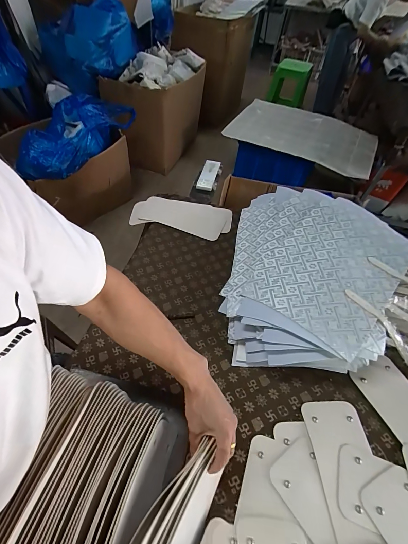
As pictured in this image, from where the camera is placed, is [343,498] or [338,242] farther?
[338,242]

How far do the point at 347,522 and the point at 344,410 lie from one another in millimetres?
188

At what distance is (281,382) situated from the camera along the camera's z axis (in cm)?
63.2

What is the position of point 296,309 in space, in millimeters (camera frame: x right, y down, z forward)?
(196, 83, 599)

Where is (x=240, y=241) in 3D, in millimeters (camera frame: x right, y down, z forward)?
(103, -91, 814)

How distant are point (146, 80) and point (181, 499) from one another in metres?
2.005

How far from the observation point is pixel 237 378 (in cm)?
62.5

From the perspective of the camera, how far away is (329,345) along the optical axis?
1.835ft

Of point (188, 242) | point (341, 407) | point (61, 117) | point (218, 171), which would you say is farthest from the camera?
point (61, 117)

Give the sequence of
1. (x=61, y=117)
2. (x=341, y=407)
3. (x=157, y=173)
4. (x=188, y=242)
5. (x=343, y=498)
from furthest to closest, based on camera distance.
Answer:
(x=157, y=173), (x=61, y=117), (x=188, y=242), (x=341, y=407), (x=343, y=498)

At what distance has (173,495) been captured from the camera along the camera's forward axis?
1.329ft

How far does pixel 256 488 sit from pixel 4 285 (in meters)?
0.556

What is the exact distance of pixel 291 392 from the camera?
0.621 meters

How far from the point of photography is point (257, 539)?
45.2 cm

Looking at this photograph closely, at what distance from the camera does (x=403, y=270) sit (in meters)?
0.685

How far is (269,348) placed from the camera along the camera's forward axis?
1.916ft

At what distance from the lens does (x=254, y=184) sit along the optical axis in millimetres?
1507

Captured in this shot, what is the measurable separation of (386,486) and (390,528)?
0.061 meters

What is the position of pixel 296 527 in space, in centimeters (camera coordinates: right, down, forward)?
(15.7, 44.1, 47.3)

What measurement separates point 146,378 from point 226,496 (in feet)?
0.864

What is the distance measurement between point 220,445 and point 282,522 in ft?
0.680

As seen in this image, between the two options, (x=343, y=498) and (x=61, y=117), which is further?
(x=61, y=117)
